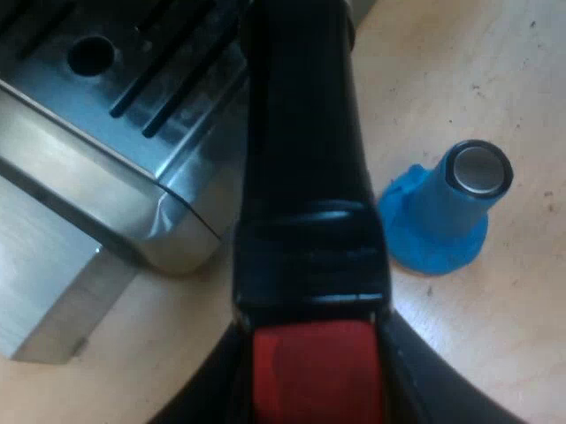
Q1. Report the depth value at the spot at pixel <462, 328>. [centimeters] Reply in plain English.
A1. In this image, the depth of the spot at pixel <462, 328> is roughly 24.4cm.

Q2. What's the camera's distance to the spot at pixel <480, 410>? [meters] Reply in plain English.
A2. The depth of the spot at pixel <480, 410> is 0.076m.

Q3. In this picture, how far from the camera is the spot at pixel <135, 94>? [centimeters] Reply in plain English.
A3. The spot at pixel <135, 94> appears at a camera distance of 21.2cm.

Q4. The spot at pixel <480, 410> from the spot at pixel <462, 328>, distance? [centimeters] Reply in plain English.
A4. Measured in 3D, the distance from the spot at pixel <480, 410> to the spot at pixel <462, 328> is 17.8cm.

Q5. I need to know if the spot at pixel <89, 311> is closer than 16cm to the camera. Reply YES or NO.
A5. NO

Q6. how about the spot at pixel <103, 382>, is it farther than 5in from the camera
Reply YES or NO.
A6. YES

